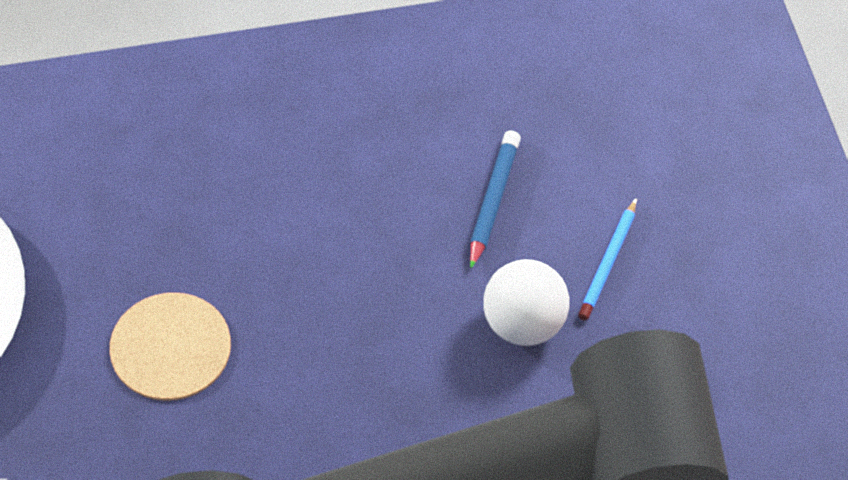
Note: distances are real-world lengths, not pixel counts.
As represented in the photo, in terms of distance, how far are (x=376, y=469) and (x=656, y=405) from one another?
175 millimetres

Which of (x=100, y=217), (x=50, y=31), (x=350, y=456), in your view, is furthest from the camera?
(x=50, y=31)

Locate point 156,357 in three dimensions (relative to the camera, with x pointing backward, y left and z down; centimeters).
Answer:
(-142.8, 20.9, 9.2)

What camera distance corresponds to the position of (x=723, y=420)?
1418mm

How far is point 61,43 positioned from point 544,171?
4.640 ft

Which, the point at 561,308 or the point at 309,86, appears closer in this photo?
the point at 561,308

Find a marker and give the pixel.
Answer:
[494,195]

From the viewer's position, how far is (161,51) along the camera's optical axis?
159.2 cm

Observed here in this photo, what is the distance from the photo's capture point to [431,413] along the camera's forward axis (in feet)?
4.639

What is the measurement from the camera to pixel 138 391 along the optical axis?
4.634 ft

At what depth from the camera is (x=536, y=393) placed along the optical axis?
1.426 metres

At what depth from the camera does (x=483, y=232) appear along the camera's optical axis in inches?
58.53

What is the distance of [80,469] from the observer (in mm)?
1381

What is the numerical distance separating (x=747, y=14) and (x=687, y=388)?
2.063 ft

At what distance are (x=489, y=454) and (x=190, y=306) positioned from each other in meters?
0.428

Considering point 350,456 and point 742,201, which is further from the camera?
point 742,201

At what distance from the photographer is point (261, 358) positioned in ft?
4.709

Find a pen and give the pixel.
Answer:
(607,263)

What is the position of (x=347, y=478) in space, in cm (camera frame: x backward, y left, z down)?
(-111.5, 4.7, 14.5)
